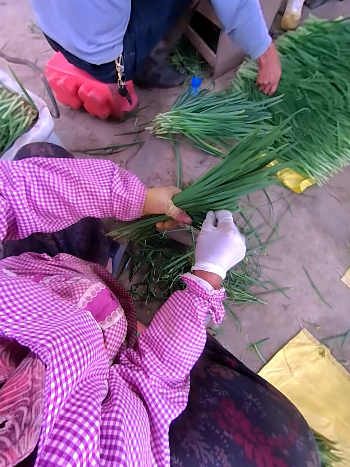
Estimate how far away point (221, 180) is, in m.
0.306
